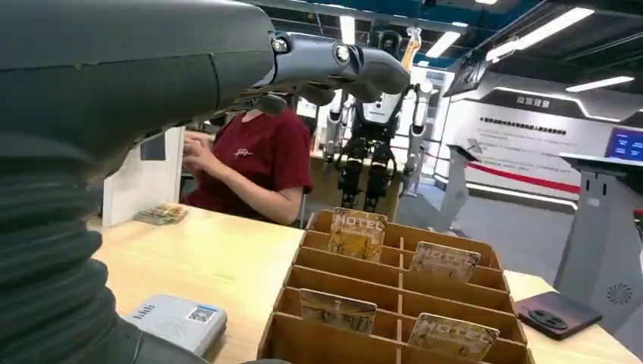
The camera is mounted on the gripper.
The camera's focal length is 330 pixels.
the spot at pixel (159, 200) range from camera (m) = 0.676
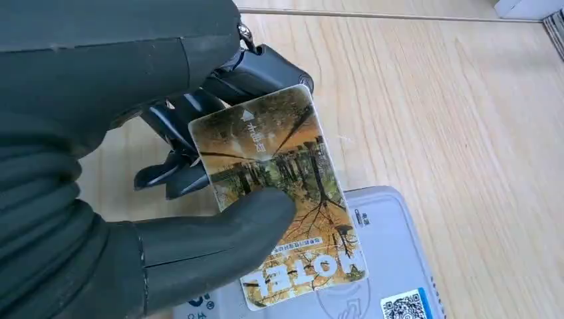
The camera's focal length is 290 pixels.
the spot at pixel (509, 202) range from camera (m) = 0.207
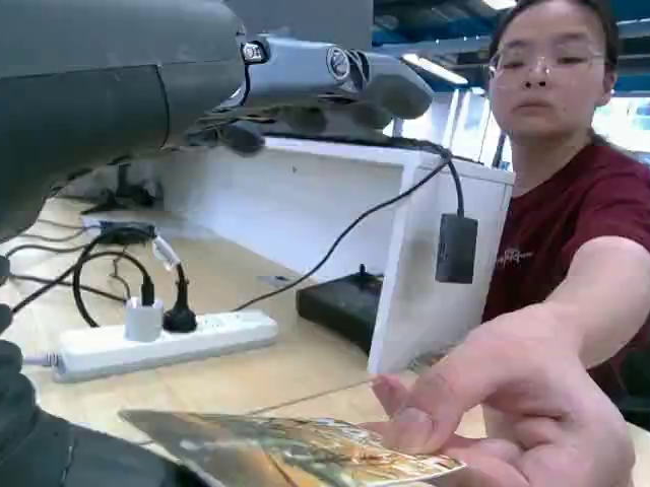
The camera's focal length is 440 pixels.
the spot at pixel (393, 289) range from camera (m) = 0.480
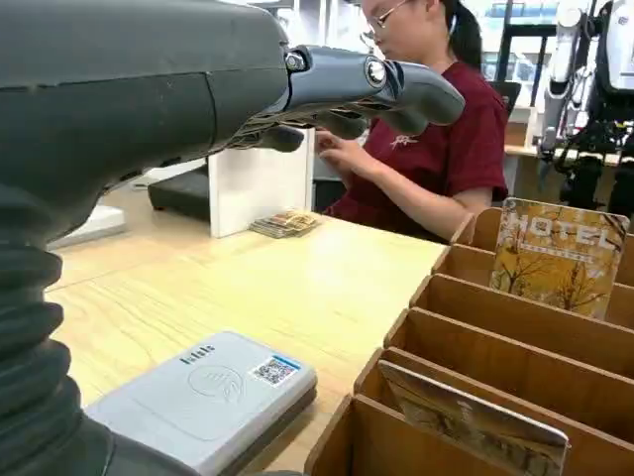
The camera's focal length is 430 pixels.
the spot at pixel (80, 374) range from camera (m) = 0.307
